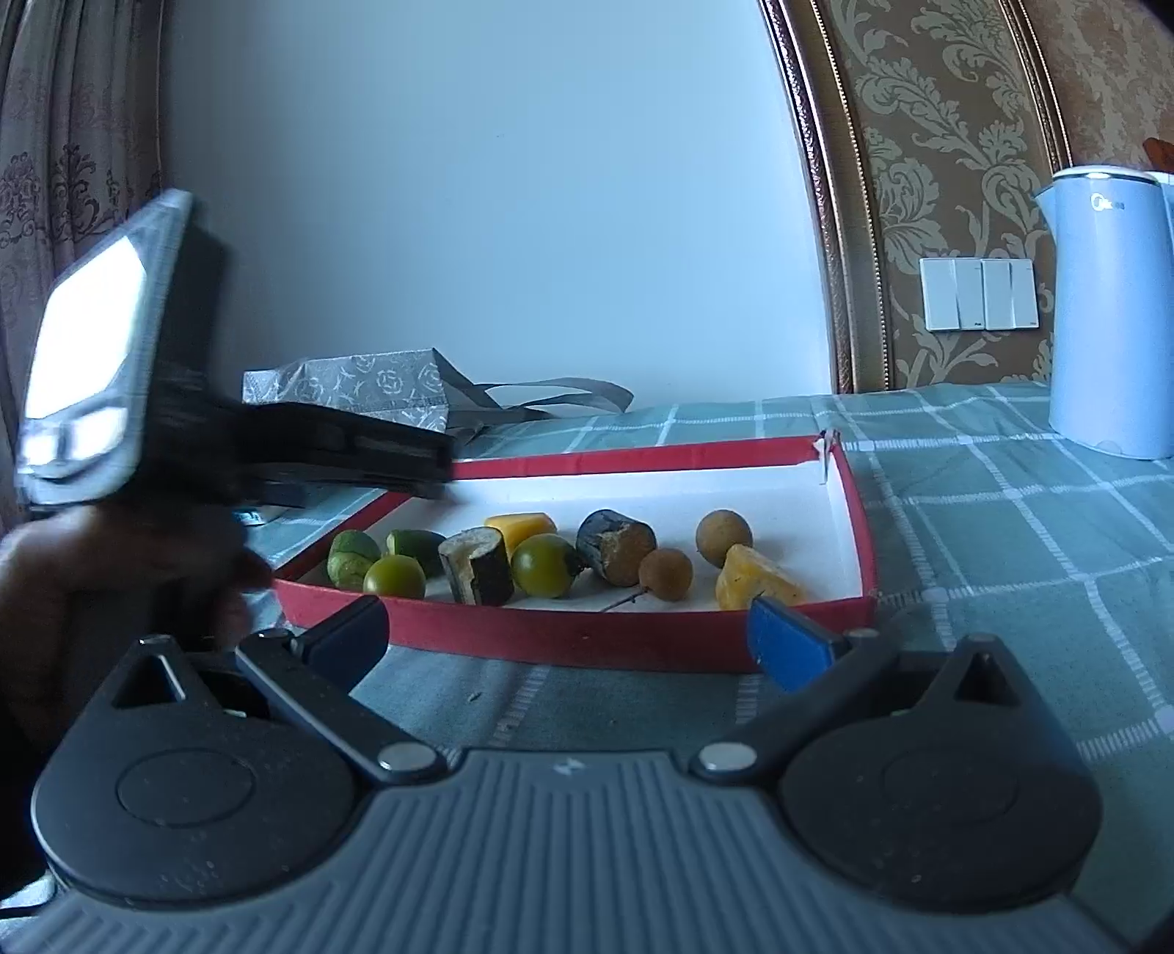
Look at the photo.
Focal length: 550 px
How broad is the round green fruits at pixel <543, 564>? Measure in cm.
2.8 cm
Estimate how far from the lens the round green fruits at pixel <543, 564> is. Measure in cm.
26.9 cm
